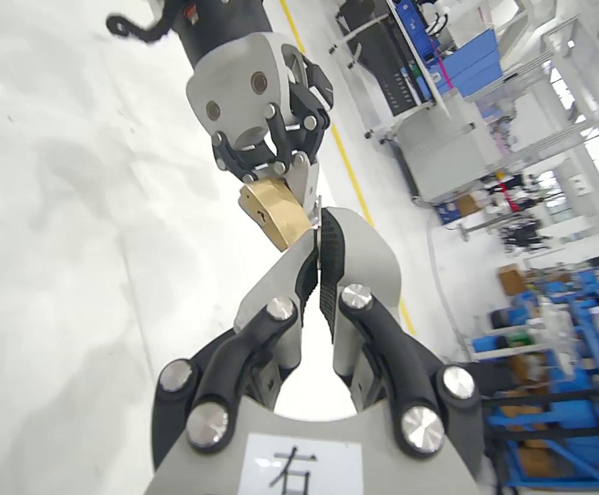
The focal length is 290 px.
How much distance separates the camera from the point at (400, 35)?
=> ~2.68 m
Compute the depth of the lock at (275, 216) in camera coordinates.
=> ~0.18 m
Determine the distance from the point at (588, 154) to the lock at (275, 216).
=> ~6.89 m
Where along the depth axis is the point at (588, 154), counting from the camera?
=> ~4.61 m
